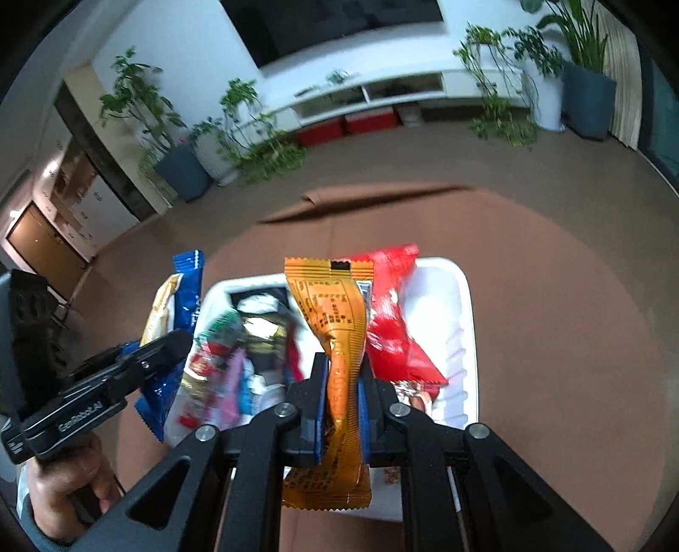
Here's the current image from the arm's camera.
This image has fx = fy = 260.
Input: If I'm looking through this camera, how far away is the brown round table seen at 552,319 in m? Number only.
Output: 0.17
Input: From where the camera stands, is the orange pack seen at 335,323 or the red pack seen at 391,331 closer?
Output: orange pack
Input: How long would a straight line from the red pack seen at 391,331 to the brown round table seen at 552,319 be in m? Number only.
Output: 0.15
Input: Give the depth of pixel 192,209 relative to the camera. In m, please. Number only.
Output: 2.01
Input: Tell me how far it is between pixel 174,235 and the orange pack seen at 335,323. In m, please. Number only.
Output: 2.28
